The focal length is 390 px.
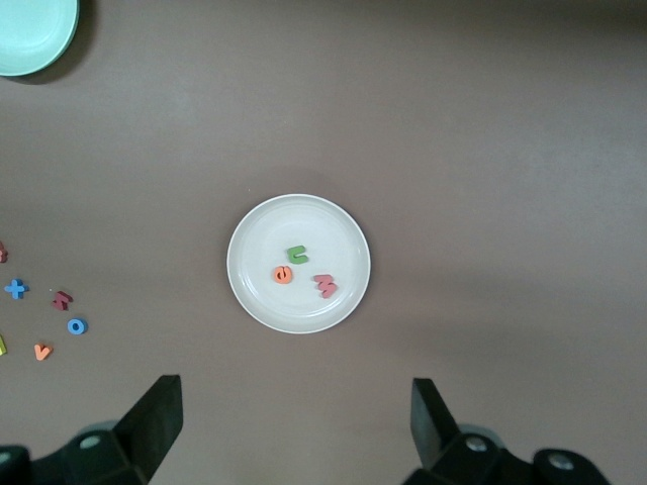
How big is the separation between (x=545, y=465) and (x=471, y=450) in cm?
1.7

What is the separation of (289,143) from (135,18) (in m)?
0.27

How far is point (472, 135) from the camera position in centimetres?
52.8

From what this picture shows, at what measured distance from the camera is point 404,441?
0.60m

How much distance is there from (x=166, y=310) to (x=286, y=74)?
0.38 meters

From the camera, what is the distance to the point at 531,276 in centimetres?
55.6

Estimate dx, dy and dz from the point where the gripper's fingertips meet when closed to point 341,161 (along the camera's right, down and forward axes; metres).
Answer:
(0.032, -0.174, 0.377)

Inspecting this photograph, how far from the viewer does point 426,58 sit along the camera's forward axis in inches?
20.27

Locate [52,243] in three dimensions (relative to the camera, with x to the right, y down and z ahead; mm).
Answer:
(-408, -2, 577)

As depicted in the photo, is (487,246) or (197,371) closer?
(487,246)

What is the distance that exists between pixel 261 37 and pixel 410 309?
16.91 inches

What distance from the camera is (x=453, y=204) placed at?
0.54 meters

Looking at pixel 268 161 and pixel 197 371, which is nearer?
pixel 268 161

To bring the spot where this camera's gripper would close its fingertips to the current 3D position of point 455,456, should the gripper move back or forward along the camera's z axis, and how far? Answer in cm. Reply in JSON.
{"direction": "back", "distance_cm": 6.4}

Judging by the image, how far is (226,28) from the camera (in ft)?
1.70

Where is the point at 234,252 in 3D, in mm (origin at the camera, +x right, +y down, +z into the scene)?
(-128, 11, 545)

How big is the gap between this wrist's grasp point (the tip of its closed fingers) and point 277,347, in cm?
44.0

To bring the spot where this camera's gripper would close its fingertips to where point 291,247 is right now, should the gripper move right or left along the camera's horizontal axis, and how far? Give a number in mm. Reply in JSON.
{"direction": "left", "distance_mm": 38}

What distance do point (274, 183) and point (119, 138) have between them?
0.748 ft

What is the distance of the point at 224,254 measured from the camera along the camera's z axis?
569 millimetres

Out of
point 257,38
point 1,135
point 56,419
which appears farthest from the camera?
point 56,419

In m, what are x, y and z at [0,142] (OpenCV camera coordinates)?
(-0.468, -0.145, 0.557)

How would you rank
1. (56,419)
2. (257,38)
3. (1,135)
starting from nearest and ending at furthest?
(257,38) < (1,135) < (56,419)

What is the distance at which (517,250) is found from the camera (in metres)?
0.55

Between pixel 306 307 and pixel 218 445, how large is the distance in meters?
0.27

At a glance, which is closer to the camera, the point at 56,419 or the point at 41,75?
the point at 41,75

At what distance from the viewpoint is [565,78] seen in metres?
0.51
